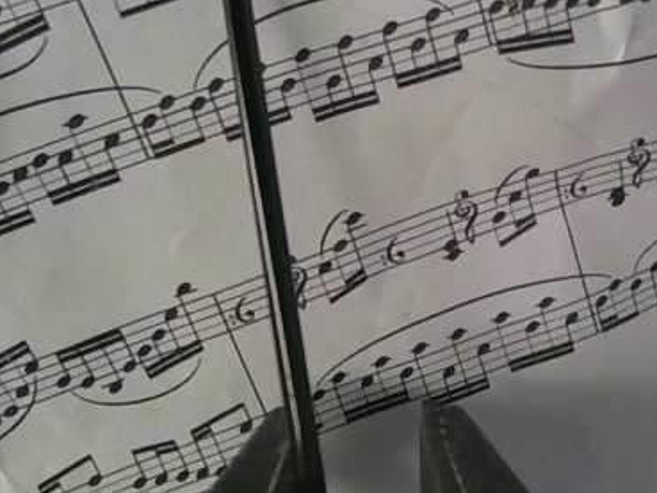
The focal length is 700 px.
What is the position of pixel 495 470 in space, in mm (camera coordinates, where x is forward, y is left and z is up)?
(72, -17, -23)

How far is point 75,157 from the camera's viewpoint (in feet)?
0.294

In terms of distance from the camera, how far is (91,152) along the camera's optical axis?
9.0 centimetres

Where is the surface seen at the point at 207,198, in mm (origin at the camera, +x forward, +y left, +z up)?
(94, 16, 6)

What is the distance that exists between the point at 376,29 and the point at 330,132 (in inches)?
0.58

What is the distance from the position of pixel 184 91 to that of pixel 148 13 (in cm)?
1.0

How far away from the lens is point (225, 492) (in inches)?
2.71

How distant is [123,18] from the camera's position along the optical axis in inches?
3.26

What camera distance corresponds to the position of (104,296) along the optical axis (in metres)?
0.091

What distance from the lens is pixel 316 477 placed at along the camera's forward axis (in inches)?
3.48

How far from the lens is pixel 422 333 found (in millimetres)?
109

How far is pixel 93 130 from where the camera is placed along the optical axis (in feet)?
0.290

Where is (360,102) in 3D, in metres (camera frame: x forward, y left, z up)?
(0.091, -0.004, 0.019)

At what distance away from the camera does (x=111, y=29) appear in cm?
8.3

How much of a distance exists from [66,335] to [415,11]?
0.061 meters

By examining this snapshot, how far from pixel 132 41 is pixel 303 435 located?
5.2 cm
